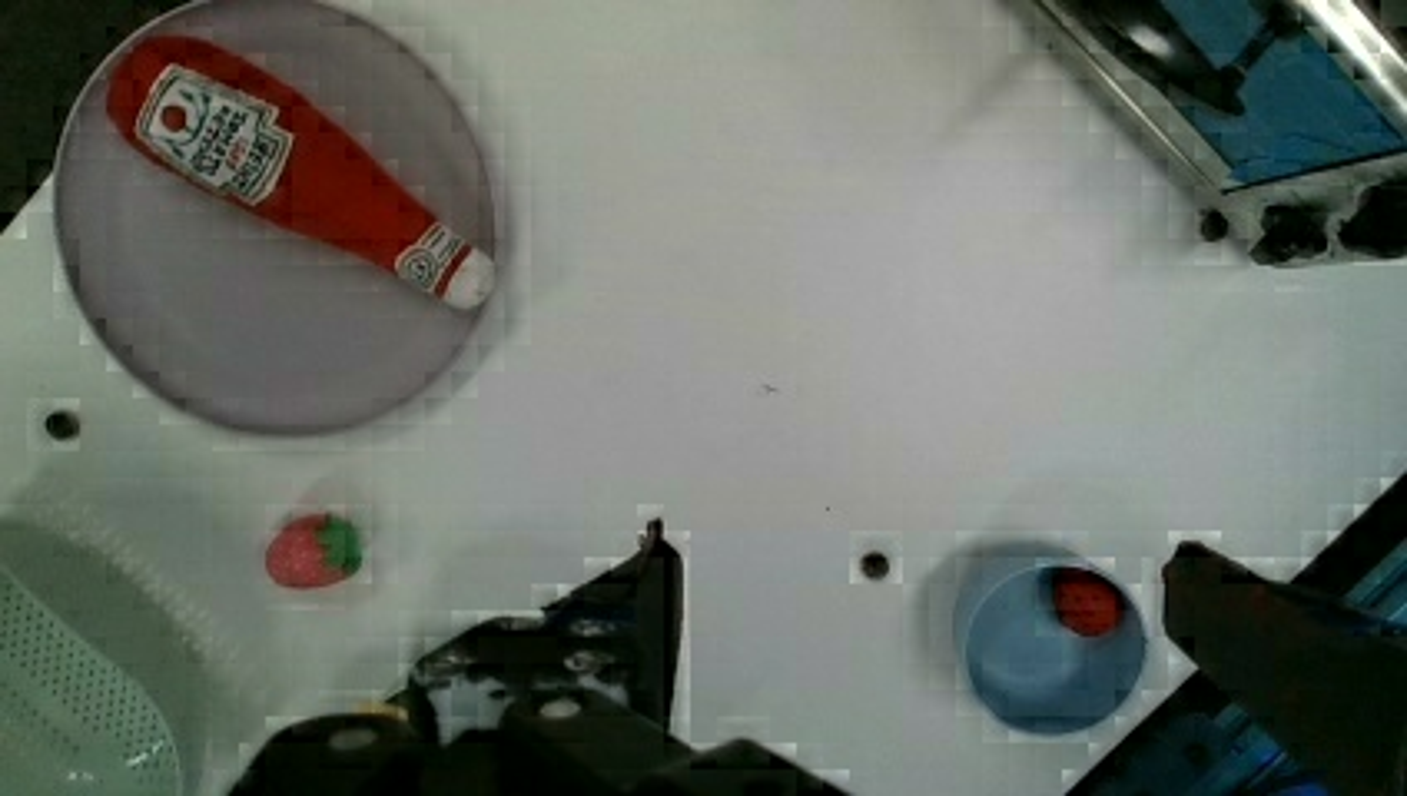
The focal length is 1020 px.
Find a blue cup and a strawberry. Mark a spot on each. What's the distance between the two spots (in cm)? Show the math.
Blue cup: at (1040, 655), depth ≈ 58.5 cm
Strawberry: at (313, 552), depth ≈ 55.0 cm
Difference across the image ≈ 40.6 cm
Depth difference = 58.5 − 55.0 = 3.5 cm
Total distance = √(difference across the image² + depth difference²) = √(40.6² + 3.5²) = 40.8 cm
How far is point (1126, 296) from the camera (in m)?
0.602
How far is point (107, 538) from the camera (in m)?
0.568
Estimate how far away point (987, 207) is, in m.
0.606
